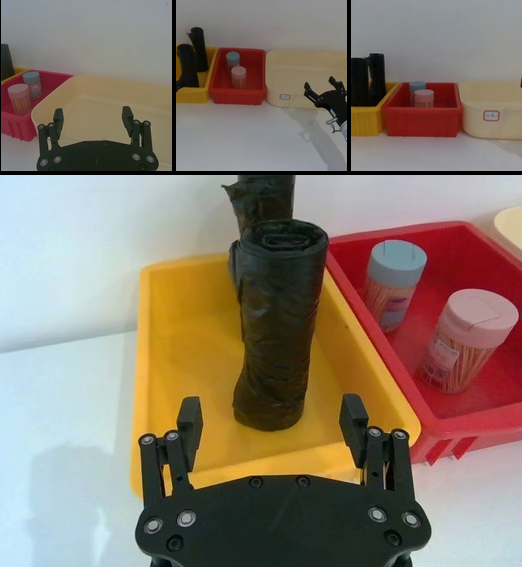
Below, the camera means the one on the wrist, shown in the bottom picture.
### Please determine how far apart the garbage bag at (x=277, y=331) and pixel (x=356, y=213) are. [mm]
Just about 219 mm.

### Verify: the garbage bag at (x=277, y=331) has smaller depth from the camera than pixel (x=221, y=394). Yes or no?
yes

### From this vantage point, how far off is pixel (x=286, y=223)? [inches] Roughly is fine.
About 7 in from the camera.

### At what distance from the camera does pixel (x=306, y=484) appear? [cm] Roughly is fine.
11 cm.

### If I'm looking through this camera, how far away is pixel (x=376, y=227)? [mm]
Close to 357 mm.

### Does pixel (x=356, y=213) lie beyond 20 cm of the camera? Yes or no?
yes

